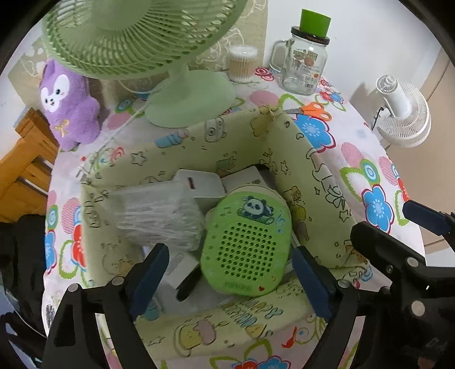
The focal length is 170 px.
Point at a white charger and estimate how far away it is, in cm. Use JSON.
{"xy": [199, 184], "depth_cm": 14.9}
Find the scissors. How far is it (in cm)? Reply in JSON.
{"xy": [316, 111], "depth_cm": 27.3}
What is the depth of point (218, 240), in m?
0.143
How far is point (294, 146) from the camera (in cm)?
13.4
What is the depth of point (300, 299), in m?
0.092
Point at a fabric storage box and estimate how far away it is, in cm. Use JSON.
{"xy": [299, 159], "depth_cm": 13.4}
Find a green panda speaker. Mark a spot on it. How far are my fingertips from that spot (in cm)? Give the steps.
Where the fingertips would meet: pixel (228, 243), depth ≈ 13.1 cm
Green panda speaker: pixel (246, 244), depth ≈ 14.2 cm
Ahead = object depth − fingertip depth = 14.2 − 13.1 = 1.1 cm
Right of the fingertips ≈ 1.5 cm
Down from the fingertips ≈ 0.4 cm
Distance = √(ahead² + right² + down²) = √(1.1² + 1.5² + 0.4²) = 1.9 cm
